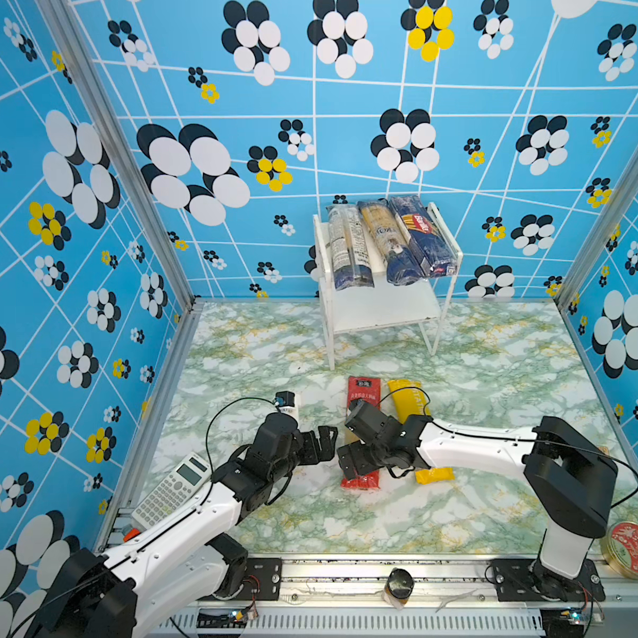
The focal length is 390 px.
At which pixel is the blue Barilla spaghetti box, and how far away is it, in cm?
(423, 231), 83.1 cm
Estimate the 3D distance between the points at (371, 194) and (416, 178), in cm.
11.5
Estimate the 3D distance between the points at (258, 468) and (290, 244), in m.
0.643
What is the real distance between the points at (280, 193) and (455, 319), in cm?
61.4
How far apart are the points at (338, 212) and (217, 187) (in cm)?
32.4
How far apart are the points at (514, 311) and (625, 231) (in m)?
0.343
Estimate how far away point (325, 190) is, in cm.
99.2
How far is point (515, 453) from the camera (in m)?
0.498
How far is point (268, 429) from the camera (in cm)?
63.9
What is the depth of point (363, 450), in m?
0.785
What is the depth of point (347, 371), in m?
1.063
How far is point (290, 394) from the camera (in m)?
0.765
